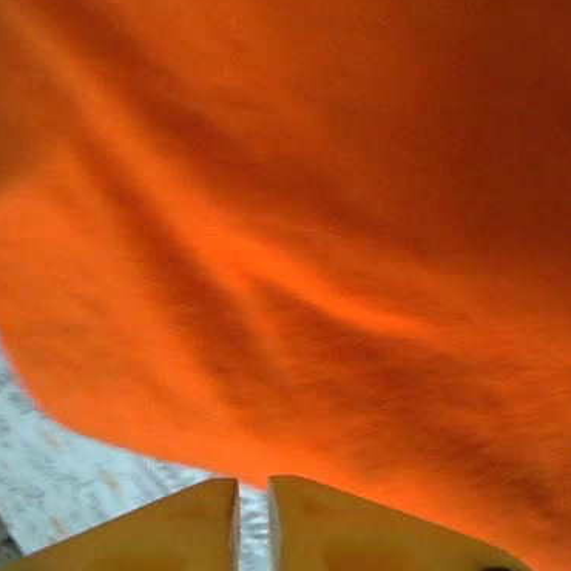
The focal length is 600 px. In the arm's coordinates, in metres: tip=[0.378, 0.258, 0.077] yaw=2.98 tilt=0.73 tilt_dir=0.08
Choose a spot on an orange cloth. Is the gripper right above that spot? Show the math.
Orange cloth: pixel (343, 196)
Where the gripper would land: (416, 336)
Gap right in the image ≈ -0.020 m
Gap up in the image ≈ 0.026 m
Image right, in the arm's axes = (cos(yaw), sin(yaw)) = (cos(2.98), sin(2.98)) = (-0.987, 0.161)
Image up, in the arm's axes = (-sin(yaw), cos(yaw)) = (-0.161, -0.987)
Move = gap right × image right + gap up × image up = -0.020 × (-0.987, 0.161) + 0.026 × (-0.161, -0.987) = (0.016, -0.029) m
Goal = tip + move = (0.378, 0.258) + (0.016, -0.029) = (0.394, 0.229) m
Distance to move = √(0.016² + (-0.029)²) = 0.033 m
Lined up (within 0.02 m)? 0.033 ≥ 0.02, so no
